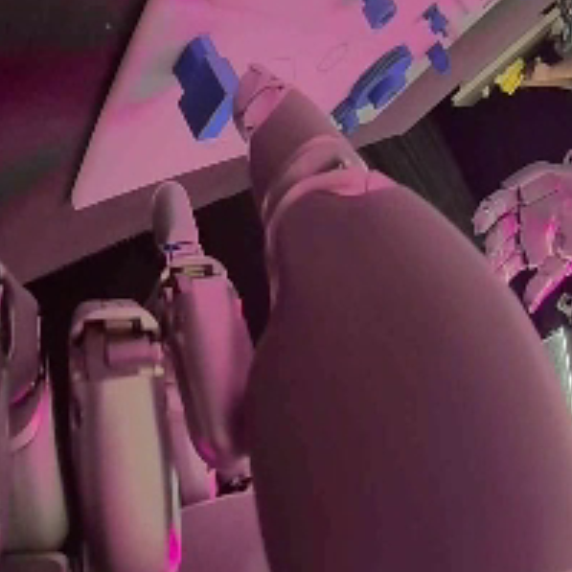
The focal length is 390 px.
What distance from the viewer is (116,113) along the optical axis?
136mm

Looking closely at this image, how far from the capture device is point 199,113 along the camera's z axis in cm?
12.9

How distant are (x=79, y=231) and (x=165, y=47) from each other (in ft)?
0.41

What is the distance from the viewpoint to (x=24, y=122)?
0.11 m

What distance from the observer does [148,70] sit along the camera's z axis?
12.7 centimetres

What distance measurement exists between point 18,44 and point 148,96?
60 millimetres

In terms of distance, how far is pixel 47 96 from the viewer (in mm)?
109

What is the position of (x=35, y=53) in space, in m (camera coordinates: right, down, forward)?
(-0.073, -0.054, 0.091)

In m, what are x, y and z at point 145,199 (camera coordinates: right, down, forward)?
(-0.093, -0.045, 0.243)

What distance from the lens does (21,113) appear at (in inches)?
4.15

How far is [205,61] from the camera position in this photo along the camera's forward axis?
12.3 cm

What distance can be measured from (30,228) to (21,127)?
0.07 meters

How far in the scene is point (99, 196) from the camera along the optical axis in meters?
0.18

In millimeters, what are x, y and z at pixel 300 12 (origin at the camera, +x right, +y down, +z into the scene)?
(6, -81, 130)

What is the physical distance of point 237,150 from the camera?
10.19 inches
